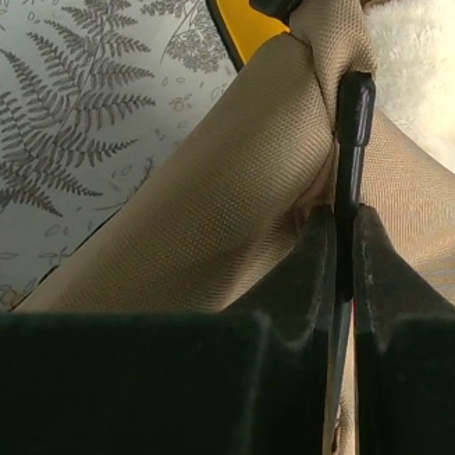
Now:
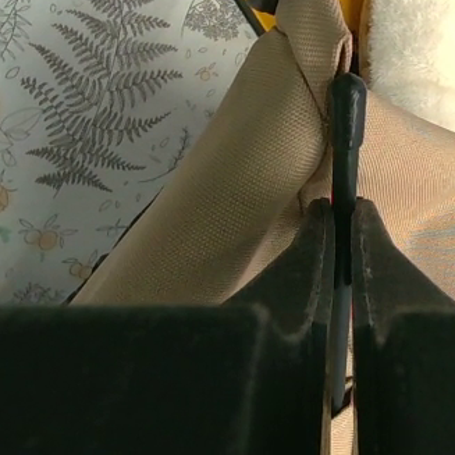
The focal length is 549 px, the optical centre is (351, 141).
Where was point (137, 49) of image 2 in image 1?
[112, 70]
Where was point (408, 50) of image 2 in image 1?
[389, 105]
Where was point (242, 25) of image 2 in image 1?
[223, 60]
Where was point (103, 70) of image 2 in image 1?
[74, 87]
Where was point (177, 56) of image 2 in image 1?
[153, 82]
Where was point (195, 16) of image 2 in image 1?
[177, 44]
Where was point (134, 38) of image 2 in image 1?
[111, 58]
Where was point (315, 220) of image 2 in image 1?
on the gripper
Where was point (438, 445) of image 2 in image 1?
on the gripper
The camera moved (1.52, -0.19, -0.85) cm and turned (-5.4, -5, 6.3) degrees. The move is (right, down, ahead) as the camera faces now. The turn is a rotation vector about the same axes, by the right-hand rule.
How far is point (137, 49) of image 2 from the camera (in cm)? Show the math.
In image 1: (112, 70)
Lens distortion: small
Corrected for the turn = (112, 70) rotated by (5.4, 5, -6.3) degrees = (155, 44)
Parallax in x = 155 − 137 = 18 px
Pixels from centre = 155 − 351 = -196 px
Depth = (focal length × move right − pixels from centre × move ahead) / parallax = (549 × 1.52 − (-196) × (-0.85)) / 18 = (834.48 − 166.6) / 18 = 667.88 / 18 = 37.1 cm
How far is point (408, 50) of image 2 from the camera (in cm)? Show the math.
In image 1: (389, 105)
Lens distortion: small
Corrected for the turn = (389, 105) rotated by (5.4, 5, -6.3) degrees = (431, 45)
Parallax in x = 431 − 408 = 23 px
Pixels from centre = 431 − 351 = 80 px
Depth = (focal length × move right − pixels from centre × move ahead) / parallax = (549 × 1.52 − 80 × (-0.85)) / 23 = (834.48 − (-68)) / 23 = 902.48 / 23 = 39.2 cm
